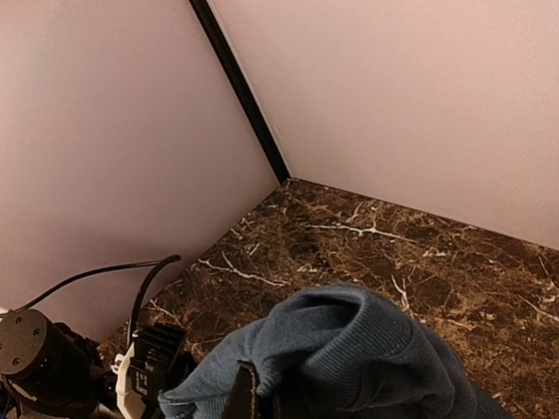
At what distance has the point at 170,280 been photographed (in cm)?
84.2

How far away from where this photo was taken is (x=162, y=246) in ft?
2.736

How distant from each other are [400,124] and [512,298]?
1.181ft

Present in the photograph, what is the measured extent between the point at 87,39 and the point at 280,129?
1.746 feet

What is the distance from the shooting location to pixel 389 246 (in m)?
0.638

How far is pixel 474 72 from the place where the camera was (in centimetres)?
41.5

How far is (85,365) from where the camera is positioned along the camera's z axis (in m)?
0.204

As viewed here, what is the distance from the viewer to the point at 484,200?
1.763 feet

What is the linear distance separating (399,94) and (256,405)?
57.5cm

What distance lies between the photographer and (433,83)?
0.480 metres

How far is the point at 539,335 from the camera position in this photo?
1.235 ft

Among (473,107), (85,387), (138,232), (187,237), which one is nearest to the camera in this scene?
(85,387)

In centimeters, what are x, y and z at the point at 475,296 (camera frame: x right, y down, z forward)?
(31.6, 14.1, 47.8)

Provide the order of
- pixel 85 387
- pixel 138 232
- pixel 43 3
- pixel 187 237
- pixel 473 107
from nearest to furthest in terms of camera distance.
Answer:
pixel 85 387 → pixel 473 107 → pixel 43 3 → pixel 138 232 → pixel 187 237

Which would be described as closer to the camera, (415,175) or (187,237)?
(415,175)

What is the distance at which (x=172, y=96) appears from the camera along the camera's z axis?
75.7 centimetres

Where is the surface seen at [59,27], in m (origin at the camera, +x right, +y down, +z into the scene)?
(-0.459, -0.382, 0.542)

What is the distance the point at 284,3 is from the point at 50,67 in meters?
0.500

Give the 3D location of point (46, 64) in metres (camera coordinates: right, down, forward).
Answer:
(-0.481, -0.300, 0.549)

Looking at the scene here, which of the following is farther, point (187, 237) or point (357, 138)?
point (187, 237)

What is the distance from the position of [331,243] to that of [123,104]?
55.2cm

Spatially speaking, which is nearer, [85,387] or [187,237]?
[85,387]

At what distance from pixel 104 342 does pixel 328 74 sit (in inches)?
31.57
